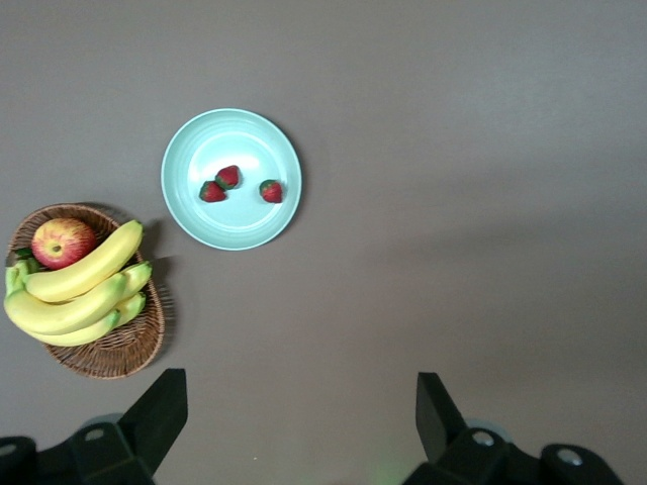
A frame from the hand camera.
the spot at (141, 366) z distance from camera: 60 centimeters
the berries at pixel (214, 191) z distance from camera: 55 centimeters
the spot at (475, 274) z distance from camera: 60 centimeters
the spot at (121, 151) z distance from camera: 57 centimeters
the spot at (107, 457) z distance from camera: 10 centimeters
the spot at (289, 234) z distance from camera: 59 centimeters
